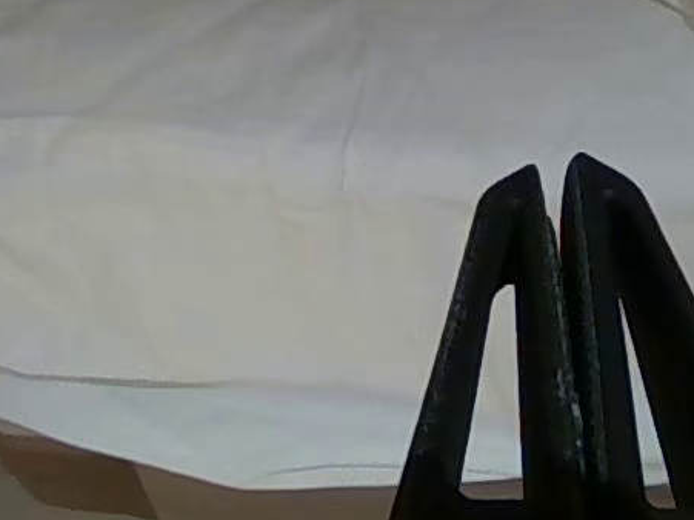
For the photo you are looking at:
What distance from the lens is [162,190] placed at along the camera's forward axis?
59.3 cm

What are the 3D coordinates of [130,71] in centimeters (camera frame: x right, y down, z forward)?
(-12.2, -10.9, 59.6)

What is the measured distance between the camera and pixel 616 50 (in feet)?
1.80

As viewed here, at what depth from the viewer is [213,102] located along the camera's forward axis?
0.58 m

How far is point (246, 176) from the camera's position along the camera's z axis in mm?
573

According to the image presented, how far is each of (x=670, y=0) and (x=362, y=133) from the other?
19.2 cm

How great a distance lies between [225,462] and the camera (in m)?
0.70

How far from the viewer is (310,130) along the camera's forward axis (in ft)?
1.84

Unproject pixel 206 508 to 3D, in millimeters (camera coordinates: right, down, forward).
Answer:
(-116, 214, 891)

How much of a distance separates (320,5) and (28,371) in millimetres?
324

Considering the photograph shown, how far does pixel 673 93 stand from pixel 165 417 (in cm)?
39.9

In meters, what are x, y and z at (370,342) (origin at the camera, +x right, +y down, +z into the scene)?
(0.017, 0.051, 0.632)

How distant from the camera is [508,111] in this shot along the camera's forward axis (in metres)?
0.54

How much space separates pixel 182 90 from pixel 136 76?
0.03m

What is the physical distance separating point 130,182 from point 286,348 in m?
0.14

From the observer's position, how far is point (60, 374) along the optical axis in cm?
71.4

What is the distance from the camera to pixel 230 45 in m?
0.60
